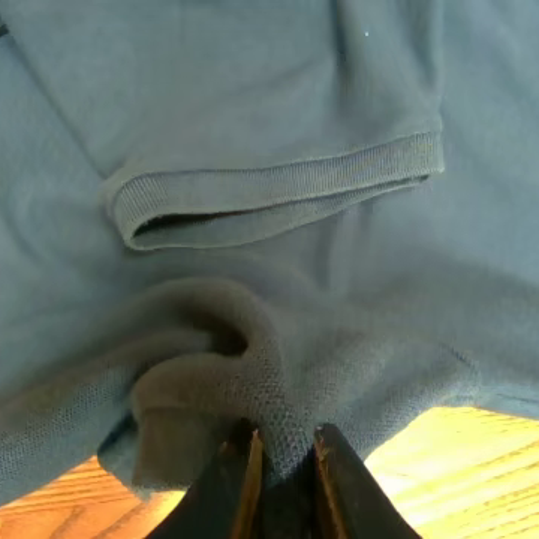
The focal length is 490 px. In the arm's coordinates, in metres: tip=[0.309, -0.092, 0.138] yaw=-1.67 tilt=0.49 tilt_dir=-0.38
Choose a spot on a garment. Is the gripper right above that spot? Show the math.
Garment: pixel (286, 214)
Where the gripper would land: (243, 342)
Gap right in the picture ≈ 0.018 m
Gap up in the picture ≈ 0.061 m
Picture right, in the arm's axes = (cos(yaw), sin(yaw)) = (cos(-1.67), sin(-1.67)) = (-0.099, -0.995)
Picture up, in the arm's axes = (-sin(yaw), cos(yaw)) = (0.995, -0.099)
Move = gap right · picture right + gap up · picture up = 0.018 · (-0.099, -0.995) + 0.061 · (0.995, -0.099) = (0.059, -0.024) m
Target = tip + move = (0.309, -0.092) + (0.059, -0.024) = (0.368, -0.116) m
Length of the move = √(0.059² + (-0.024)²) = 0.064 m
Lined up (within 0.02 m)? 0.064 ≥ 0.02, so no
